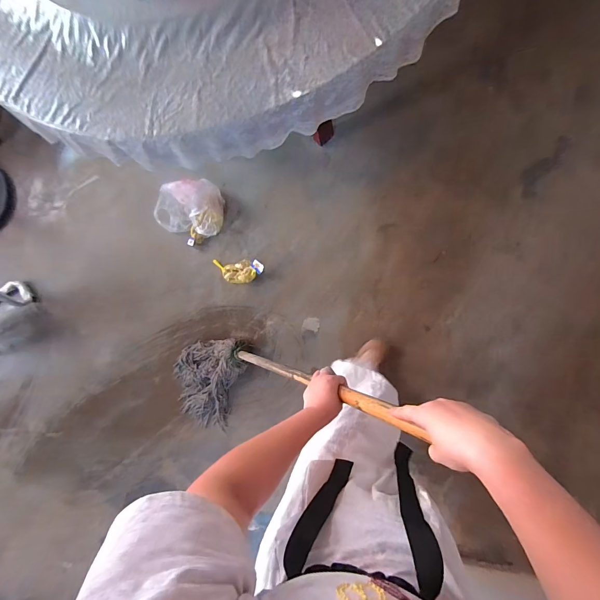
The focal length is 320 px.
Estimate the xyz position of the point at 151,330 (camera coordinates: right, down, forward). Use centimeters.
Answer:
(-69.1, 14.1, 148.4)

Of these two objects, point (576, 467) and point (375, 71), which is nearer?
point (375, 71)

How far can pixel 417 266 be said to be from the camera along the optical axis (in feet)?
4.273

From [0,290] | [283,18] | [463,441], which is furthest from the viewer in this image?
[0,290]

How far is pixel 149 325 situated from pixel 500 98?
1.795 m

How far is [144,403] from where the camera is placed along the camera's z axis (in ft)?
4.874

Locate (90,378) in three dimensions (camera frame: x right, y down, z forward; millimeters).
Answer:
(-955, 359, 1456)

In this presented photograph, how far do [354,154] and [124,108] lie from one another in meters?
0.995

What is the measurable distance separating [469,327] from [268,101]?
1.081m

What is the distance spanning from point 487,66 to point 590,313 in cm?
110.1

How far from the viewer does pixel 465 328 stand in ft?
4.134

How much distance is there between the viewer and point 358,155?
145.0 cm

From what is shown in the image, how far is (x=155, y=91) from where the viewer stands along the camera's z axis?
719 mm

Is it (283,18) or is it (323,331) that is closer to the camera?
(283,18)

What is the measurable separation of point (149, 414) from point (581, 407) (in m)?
1.803

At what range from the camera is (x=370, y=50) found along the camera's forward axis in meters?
0.654

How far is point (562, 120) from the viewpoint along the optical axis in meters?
1.277

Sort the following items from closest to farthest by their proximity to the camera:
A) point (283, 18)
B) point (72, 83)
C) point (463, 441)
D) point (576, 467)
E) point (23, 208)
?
point (463, 441)
point (283, 18)
point (72, 83)
point (576, 467)
point (23, 208)

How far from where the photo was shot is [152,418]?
4.946 ft

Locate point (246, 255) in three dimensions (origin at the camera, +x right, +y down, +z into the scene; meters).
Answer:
(-0.237, -0.200, 1.423)

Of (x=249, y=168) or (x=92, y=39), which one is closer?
(x=92, y=39)

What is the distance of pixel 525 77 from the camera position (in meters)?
1.306

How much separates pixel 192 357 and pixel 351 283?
0.751 metres
